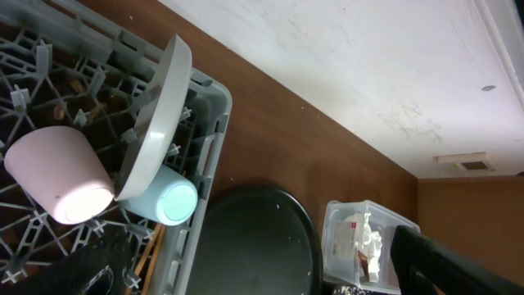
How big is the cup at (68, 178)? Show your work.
Real span ≈ 10.3 cm
Opposite edges: (29, 133), (98, 213)
Span in pixels = √((98 − 29)² + (213 − 133)²) = 106 px
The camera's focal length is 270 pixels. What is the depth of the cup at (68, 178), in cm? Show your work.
Depth = focal length × real span ÷ span in pixels = 270 × 10.3 ÷ 106 = 26.2 cm
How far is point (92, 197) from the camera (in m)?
0.266
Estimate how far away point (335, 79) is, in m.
0.568
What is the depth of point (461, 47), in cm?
42.4
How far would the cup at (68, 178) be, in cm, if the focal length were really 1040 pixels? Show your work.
Depth = focal length × real span ÷ span in pixels = 1040 × 10.3 ÷ 106 = 101.1 cm
